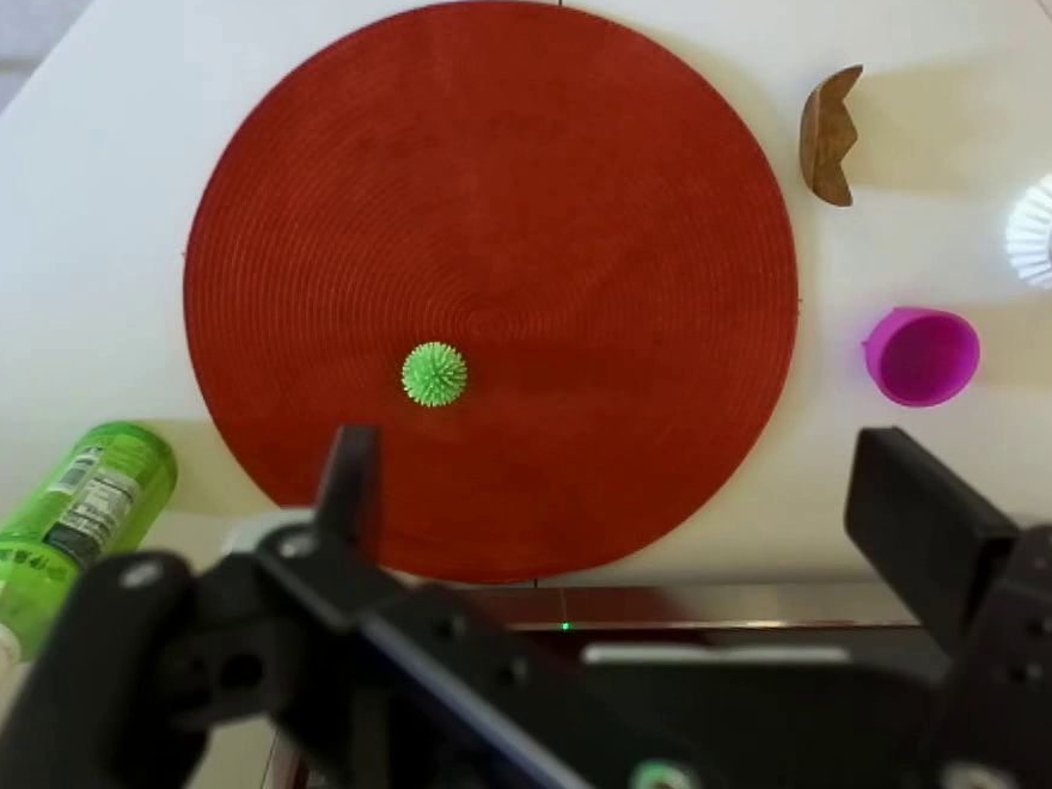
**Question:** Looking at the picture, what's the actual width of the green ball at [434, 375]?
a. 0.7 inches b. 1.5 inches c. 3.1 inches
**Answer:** b

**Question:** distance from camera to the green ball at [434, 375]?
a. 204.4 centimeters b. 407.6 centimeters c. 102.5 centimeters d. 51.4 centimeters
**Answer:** d

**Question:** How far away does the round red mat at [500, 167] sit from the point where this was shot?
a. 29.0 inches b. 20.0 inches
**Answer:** b

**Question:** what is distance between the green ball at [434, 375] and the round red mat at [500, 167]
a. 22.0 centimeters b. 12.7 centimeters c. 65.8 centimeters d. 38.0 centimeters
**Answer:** b

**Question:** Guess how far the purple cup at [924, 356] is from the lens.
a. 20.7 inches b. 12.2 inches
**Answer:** a

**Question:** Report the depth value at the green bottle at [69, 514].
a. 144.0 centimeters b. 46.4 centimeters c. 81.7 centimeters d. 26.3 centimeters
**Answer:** b

